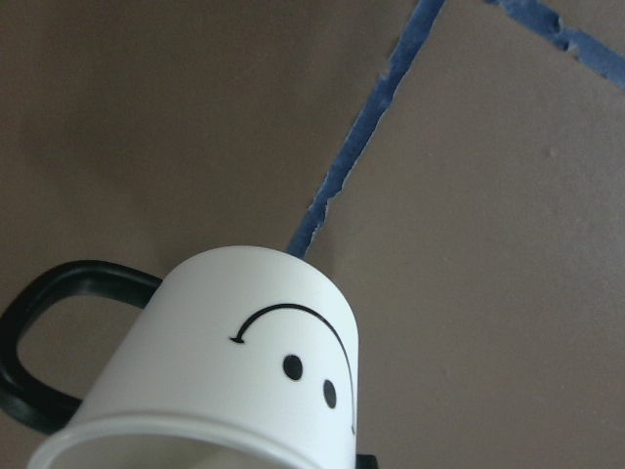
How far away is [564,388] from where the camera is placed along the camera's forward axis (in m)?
0.259

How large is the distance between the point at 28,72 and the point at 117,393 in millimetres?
142

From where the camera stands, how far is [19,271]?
0.210 m

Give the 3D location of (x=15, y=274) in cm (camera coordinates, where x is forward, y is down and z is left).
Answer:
(21.1, 1.7, 13.9)

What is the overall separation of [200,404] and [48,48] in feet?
0.502

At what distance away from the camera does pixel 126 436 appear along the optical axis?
0.100 metres

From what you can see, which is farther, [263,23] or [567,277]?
[567,277]

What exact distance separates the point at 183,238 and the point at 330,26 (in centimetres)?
11.0

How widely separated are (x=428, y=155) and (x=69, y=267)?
14.6 centimetres

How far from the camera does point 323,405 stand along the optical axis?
110mm

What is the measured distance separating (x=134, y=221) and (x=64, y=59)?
0.069 metres

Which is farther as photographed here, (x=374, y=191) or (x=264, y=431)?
(x=374, y=191)

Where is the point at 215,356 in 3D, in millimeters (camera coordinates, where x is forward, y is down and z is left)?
(104, 27, 22)

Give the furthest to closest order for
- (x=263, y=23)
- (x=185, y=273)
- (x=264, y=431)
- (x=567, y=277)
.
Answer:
(x=567, y=277) > (x=263, y=23) > (x=185, y=273) > (x=264, y=431)

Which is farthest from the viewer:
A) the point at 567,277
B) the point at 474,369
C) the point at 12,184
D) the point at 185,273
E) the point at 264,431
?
the point at 474,369

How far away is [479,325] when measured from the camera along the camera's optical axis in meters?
0.237

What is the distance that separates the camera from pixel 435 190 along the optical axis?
0.668 feet

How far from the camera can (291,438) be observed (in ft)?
0.311

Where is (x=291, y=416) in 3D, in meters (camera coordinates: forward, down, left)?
(0.099, 0.039, 0.005)

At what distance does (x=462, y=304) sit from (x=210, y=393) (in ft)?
0.546

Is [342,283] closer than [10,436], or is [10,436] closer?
[342,283]

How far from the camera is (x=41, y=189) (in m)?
0.194

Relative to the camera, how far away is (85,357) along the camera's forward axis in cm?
23.3
